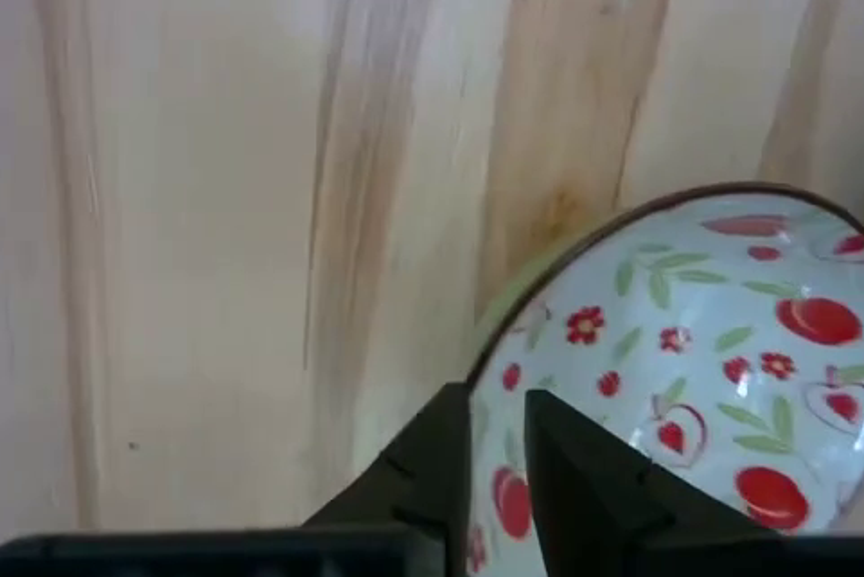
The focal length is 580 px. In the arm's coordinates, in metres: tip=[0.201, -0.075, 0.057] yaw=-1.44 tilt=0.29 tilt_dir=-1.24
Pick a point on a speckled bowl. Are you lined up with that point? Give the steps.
Speckled bowl: pixel (706, 324)
Spot straight below the gripper: (423, 315)
Gap right in the image ≈ 0.076 m
Gap up in the image ≈ -0.002 m
Image right, in the arm's axes = (cos(yaw), sin(yaw)) = (cos(-1.44), sin(-1.44)) = (0.130, -0.991)
Image up, in the arm's axes = (-sin(yaw), cos(yaw)) = (0.991, 0.130)
Move = gap right * image right + gap up * image up = 0.076 * (0.130, -0.991) + (-0.002) * (0.991, 0.130) = (0.008, -0.076) m
Target = tip + move = (0.201, -0.075) + (0.008, -0.076) = (0.209, -0.151) m
Length of the move = sqrt(0.008^2 + (-0.076)^2) = 0.076 m
Lined up (within 0.02 m)? 0.076 >= 0.02, so no
